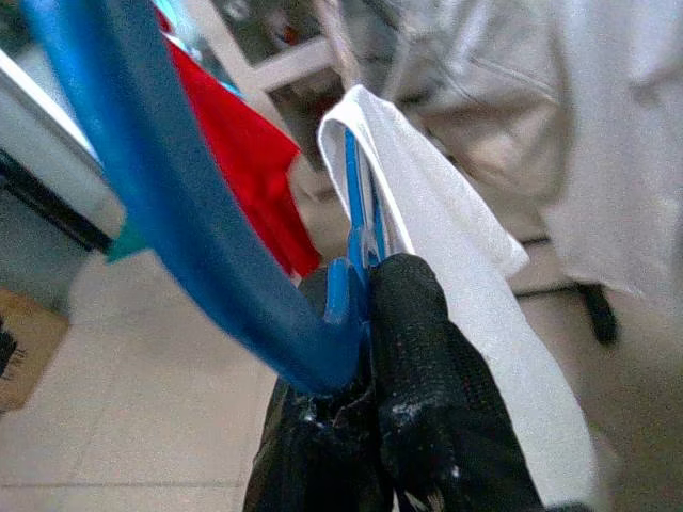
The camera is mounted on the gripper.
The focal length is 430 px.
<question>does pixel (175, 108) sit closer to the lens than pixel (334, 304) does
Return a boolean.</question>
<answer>true</answer>
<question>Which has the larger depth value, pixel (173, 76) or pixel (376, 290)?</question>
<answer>pixel (376, 290)</answer>
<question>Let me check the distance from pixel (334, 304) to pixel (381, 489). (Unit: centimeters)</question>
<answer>about 2.7 cm</answer>
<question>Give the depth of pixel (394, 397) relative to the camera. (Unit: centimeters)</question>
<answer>about 5.8 cm</answer>
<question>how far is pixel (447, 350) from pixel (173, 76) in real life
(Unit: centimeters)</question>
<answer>about 5.0 cm</answer>
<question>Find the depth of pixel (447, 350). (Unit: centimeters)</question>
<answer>about 6.2 cm</answer>
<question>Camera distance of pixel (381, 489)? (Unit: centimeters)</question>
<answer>about 6.0 cm</answer>
